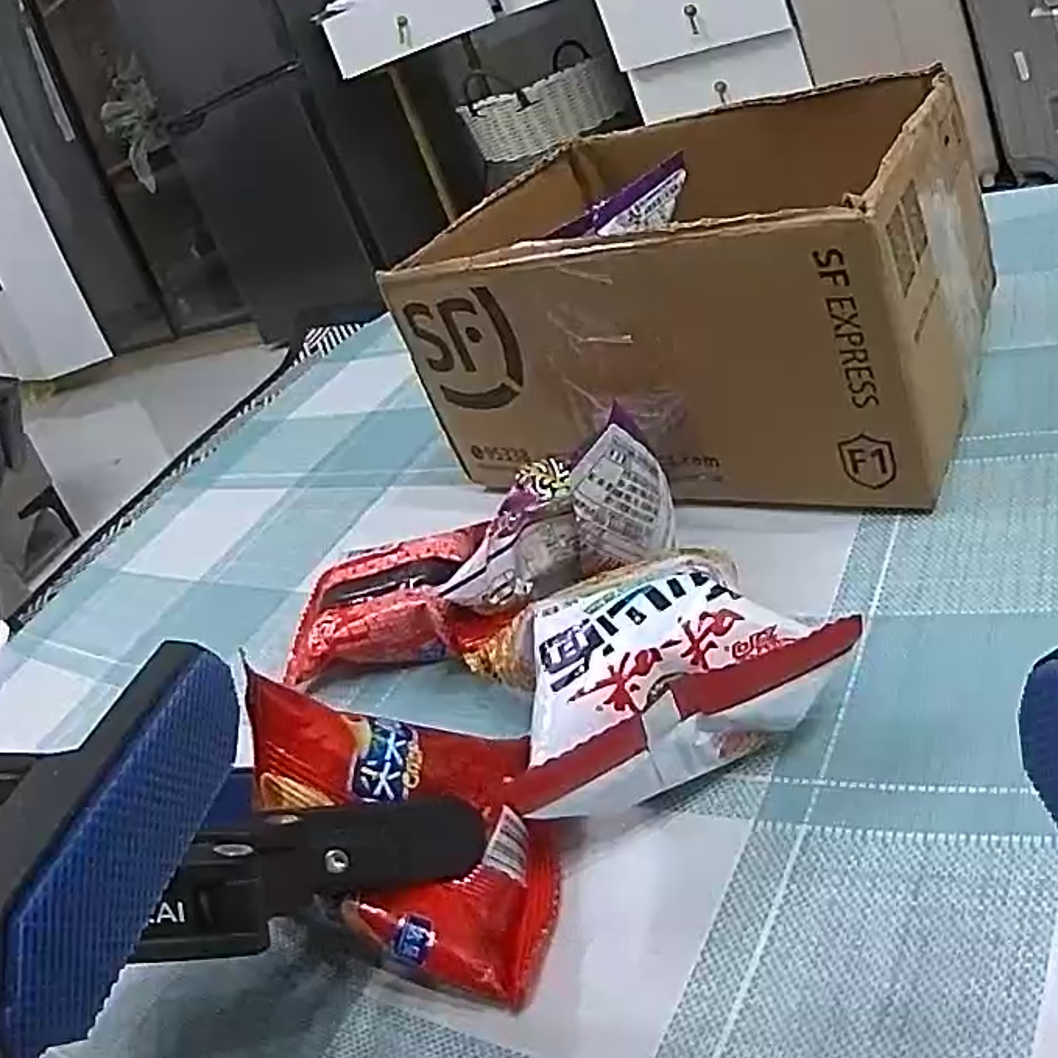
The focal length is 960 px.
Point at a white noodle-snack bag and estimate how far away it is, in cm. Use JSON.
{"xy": [666, 672], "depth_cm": 20.1}
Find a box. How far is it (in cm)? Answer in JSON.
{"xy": [787, 342], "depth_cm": 27.6}
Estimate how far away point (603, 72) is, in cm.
190.6
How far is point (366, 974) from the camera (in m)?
0.196
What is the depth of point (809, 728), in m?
0.229
